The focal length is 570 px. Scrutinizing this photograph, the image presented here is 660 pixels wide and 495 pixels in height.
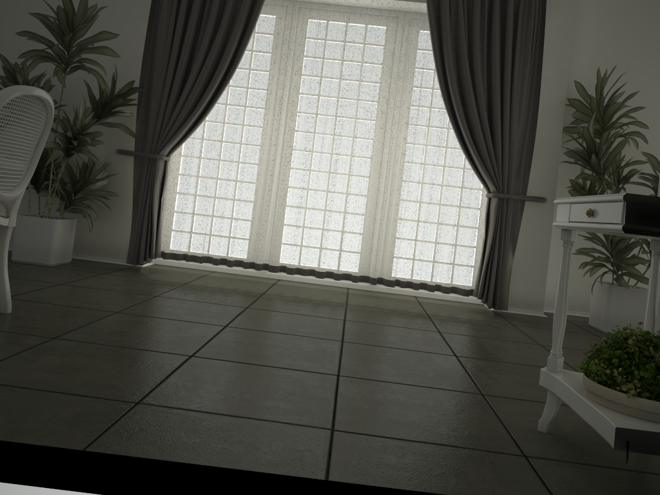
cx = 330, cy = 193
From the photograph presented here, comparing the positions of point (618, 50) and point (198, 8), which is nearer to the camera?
point (198, 8)

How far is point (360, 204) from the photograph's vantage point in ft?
15.7

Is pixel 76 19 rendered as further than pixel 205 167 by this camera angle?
No

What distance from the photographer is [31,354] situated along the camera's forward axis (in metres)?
2.14

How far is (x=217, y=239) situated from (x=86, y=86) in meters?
1.62

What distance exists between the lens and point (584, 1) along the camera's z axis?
5.06m

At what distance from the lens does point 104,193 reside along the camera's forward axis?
15.2ft

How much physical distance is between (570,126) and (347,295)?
97.6 inches

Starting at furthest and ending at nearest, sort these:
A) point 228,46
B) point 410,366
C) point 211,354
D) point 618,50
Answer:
point 618,50 → point 228,46 → point 410,366 → point 211,354

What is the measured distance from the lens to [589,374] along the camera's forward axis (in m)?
1.68

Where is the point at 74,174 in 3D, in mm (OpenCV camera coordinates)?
(-2079, -152, 4630)

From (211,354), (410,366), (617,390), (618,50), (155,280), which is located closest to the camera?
(617,390)

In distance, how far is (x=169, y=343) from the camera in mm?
2520

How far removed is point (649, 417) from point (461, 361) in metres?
1.34

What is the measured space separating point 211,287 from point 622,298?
3035 mm

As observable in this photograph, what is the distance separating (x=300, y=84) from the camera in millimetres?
4774

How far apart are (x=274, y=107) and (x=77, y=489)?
3.71 meters

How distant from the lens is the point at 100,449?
56.8 inches

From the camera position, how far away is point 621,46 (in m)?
5.03

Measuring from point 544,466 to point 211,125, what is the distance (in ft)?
12.6

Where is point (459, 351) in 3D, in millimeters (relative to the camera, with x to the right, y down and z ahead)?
(691, 840, 3028)

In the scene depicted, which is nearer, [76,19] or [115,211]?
[76,19]

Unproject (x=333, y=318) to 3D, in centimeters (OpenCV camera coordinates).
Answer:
(2, 78, 353)
